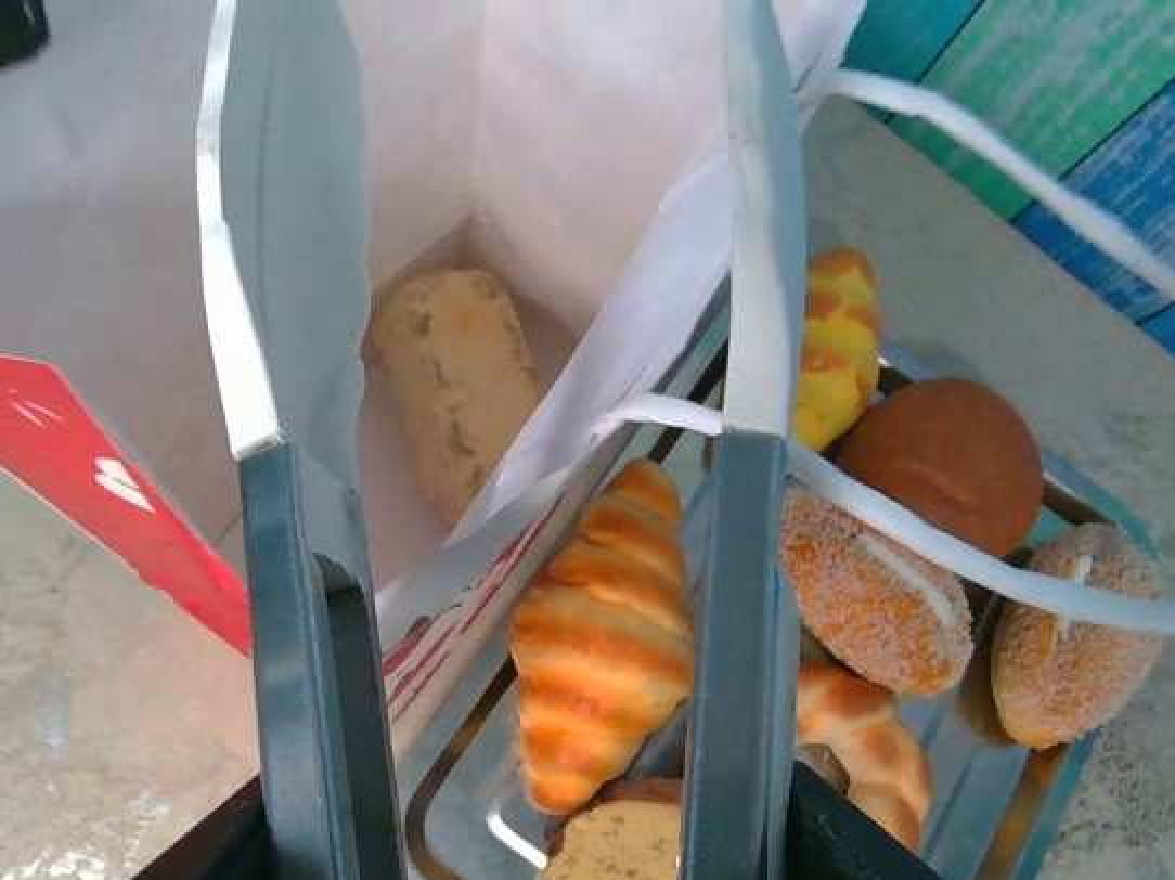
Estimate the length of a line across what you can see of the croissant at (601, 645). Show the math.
Real span: about 11.4 cm
Edge pixels: (591, 503), (612, 777)
Span in pixels = sqrt((612 - 591)^2 + (777 - 503)^2) = 275 px
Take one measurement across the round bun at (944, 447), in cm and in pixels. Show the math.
Real span: about 8.7 cm
Edge pixels: (875, 405), (1039, 505)
Span in pixels = sqrt((1039 - 875)^2 + (505 - 405)^2) = 192 px
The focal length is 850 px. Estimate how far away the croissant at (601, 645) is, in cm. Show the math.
Depth = focal length * real span / span in pixels = 850 * 11.4 / 275 = 35.2 cm
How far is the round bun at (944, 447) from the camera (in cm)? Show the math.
Depth = focal length * real span / span in pixels = 850 * 8.7 / 192 = 38.5 cm
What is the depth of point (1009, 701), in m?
0.382
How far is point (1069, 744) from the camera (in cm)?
39.3
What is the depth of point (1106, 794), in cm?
40.0
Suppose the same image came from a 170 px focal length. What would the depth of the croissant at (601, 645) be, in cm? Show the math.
Depth = focal length * real span / span in pixels = 170 * 11.4 / 275 = 7.0 cm
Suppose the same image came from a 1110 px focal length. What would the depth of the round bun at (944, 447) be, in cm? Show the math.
Depth = focal length * real span / span in pixels = 1110 * 8.7 / 192 = 50.3 cm
